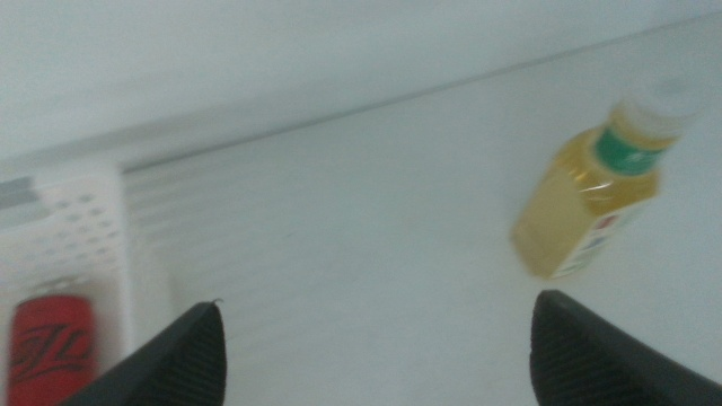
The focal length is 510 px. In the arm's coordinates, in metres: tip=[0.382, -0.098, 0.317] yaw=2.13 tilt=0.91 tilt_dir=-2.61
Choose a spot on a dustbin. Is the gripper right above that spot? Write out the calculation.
Dustbin: pixel (78, 226)
Where the gripper would land: below the picture
Gap right in the picture ≈ -0.195 m
Gap up in the picture ≈ 0.137 m
Picture right, in the arm's axes = (cos(yaw), sin(yaw)) = (cos(2.13), sin(2.13)) = (-0.531, 0.848)
Picture up, in the arm's axes = (-sin(yaw), cos(yaw)) = (-0.848, -0.531)
Move = gap right × picture right + gap up × picture up = -0.195 × (-0.531, 0.848) + 0.137 × (-0.848, -0.531) = (-0.013, -0.238) m
New position = tip + move = (0.382, -0.098) + (-0.013, -0.238) = (0.369, -0.336) m
Distance to move = √((-0.013)² + (-0.238)²) = 0.238 m
Lined up (within 0.02 m)? 0.238 ≥ 0.02, so no
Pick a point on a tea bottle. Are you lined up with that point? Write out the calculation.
Tea bottle: pixel (592, 197)
Where the gripper would land: below the picture
Gap right in the picture ≈ 0.152 m
Gap up in the picture ≈ 0.134 m
Picture right, in the arm's axes = (cos(yaw), sin(yaw)) = (cos(2.13), sin(2.13)) = (-0.531, 0.848)
Picture up, in the arm's axes = (-sin(yaw), cos(yaw)) = (-0.848, -0.531)
Move = gap right × picture right + gap up × picture up = 0.152 × (-0.531, 0.848) + 0.134 × (-0.848, -0.531) = (-0.194, 0.058) m
New position = tip + move = (0.382, -0.098) + (-0.194, 0.058) = (0.188, -0.040) m
Distance to move = √((-0.194)² + 0.058²) = 0.202 m
Lined up (within 0.02 m)? 0.202 ≥ 0.02, so no
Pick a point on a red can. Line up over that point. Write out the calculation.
Red can: pixel (51, 350)
Where the gripper would land: below the picture
Gap right in the picture ≈ -0.208 m
Gap up in the picture ≈ 0.059 m
Picture right, in the arm's axes = (cos(yaw), sin(yaw)) = (cos(2.13), sin(2.13)) = (-0.531, 0.848)
Picture up, in the arm's axes = (-sin(yaw), cos(yaw)) = (-0.848, -0.531)
Move = gap right × picture right + gap up × picture up = -0.208 × (-0.531, 0.848) + 0.059 × (-0.848, -0.531) = (0.060, -0.208) m
New position = tip + move = (0.382, -0.098) + (0.060, -0.208) = (0.442, -0.306) m
Distance to move = √(0.060² + (-0.208)²) = 0.216 m
Lined up to begin with (within 0.02 m)? 0.216 ≥ 0.02, so no
